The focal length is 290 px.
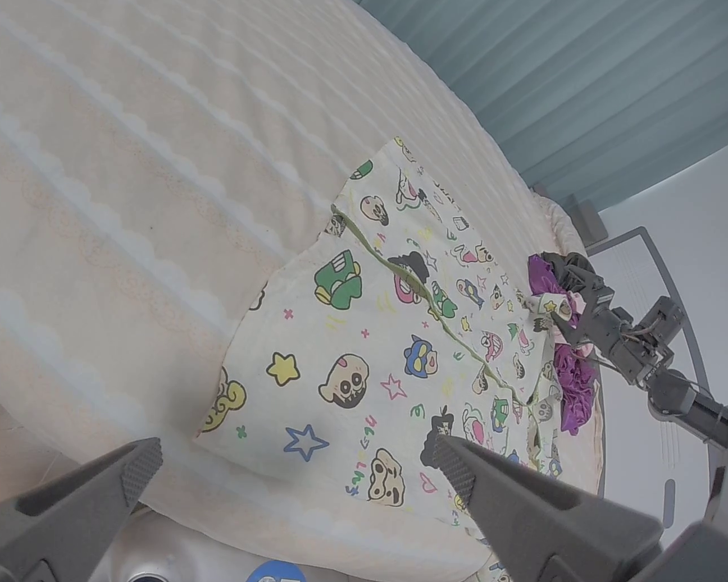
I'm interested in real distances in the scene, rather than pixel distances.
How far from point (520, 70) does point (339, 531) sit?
5.732ft

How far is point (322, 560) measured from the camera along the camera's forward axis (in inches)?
6.79

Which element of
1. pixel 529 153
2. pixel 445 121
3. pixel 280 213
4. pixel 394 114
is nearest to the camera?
pixel 280 213

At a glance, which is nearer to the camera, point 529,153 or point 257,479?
point 257,479

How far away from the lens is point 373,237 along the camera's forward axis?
11.71 inches

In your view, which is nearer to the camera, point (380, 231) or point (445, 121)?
point (380, 231)

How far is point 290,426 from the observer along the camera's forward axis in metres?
0.170

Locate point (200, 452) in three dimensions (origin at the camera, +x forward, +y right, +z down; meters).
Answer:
(0.132, -0.087, 0.091)

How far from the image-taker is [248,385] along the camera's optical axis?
6.31 inches

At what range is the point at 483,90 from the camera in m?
1.270

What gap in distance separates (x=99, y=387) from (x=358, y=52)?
74.6 centimetres

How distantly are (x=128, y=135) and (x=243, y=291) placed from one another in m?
0.151

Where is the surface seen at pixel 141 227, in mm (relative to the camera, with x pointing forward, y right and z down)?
(146, -136, -42)

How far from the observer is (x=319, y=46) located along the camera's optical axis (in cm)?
43.8

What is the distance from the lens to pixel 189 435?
0.131 metres

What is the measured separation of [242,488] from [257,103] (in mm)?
345

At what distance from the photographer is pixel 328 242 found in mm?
208

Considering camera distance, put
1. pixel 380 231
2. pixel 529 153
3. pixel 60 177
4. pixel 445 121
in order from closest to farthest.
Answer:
pixel 60 177 → pixel 380 231 → pixel 445 121 → pixel 529 153

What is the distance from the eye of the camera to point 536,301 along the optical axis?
542mm

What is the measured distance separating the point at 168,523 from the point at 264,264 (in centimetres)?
18.9

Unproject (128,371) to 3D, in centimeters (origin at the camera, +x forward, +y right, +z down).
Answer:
(11.8, -12.2, 4.3)

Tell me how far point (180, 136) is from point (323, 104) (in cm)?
22.2
